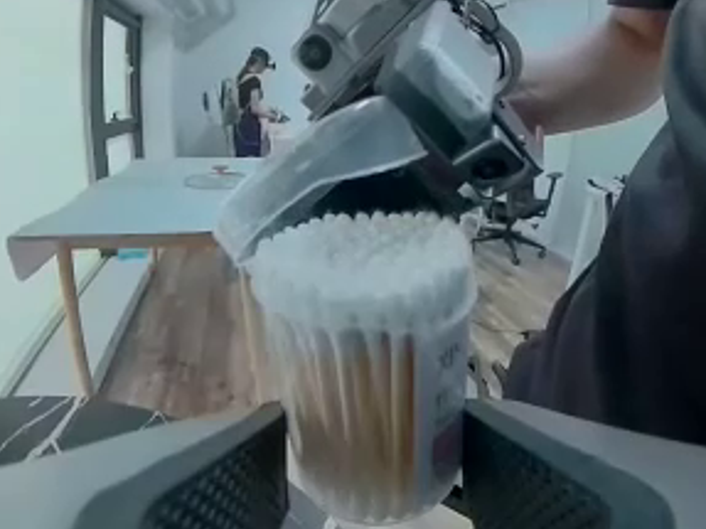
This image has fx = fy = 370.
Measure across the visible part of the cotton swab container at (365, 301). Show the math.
Real size ≈ 4.4 cm
Edges: (281, 388), (465, 343)
Size in the image = sqrt((465 - 281)^2 + (388 - 343)^2) = 189 px
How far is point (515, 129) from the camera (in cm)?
18.2
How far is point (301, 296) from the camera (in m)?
0.074
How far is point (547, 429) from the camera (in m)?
0.069
